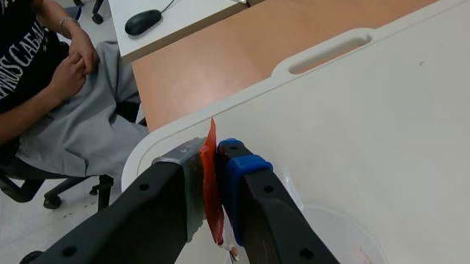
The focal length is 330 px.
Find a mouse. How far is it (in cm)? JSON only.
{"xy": [145, 20], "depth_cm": 85.6}
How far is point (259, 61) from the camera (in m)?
0.71
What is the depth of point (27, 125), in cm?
88.2
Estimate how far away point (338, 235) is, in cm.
27.4
